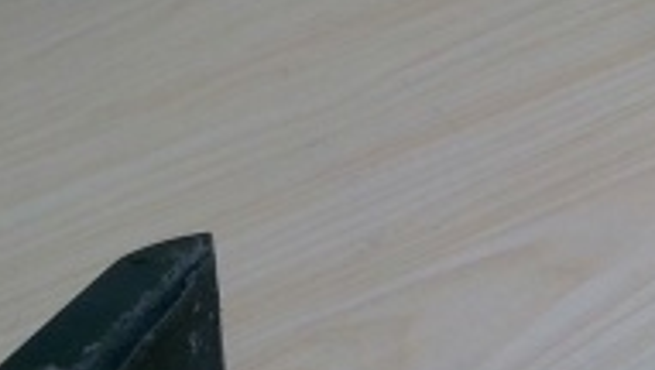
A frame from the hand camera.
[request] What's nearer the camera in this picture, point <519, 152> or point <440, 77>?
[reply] Point <519, 152>
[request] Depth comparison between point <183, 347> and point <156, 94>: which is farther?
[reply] Point <156, 94>
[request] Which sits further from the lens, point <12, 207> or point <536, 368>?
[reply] Point <12, 207>
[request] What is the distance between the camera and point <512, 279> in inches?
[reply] 8.6 in
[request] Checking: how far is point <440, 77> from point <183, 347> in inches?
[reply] 9.1 in
